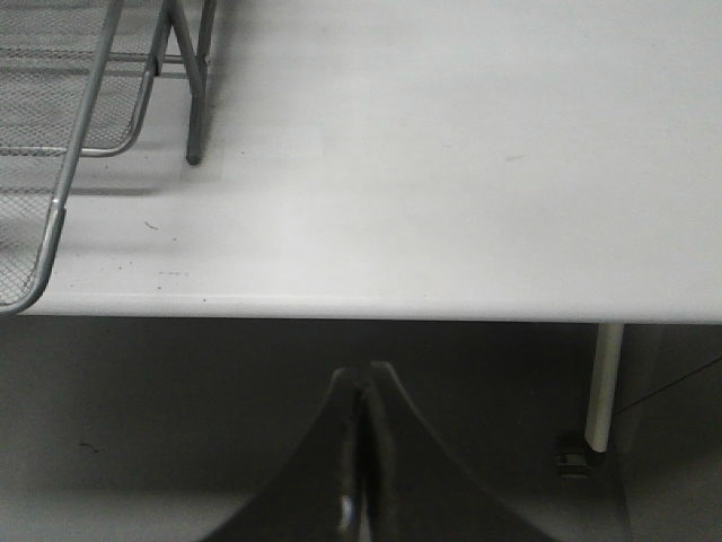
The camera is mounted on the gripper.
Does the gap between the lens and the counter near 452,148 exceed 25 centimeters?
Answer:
yes
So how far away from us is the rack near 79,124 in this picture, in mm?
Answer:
Around 291 millimeters.
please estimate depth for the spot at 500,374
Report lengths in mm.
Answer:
Depth: 1112 millimeters.
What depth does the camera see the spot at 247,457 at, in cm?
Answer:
105.4 centimeters, roughly.
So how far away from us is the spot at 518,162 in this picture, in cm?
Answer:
Maybe 42.7 centimeters.
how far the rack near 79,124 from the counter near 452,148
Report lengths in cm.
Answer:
The distance is about 26.1 centimeters.
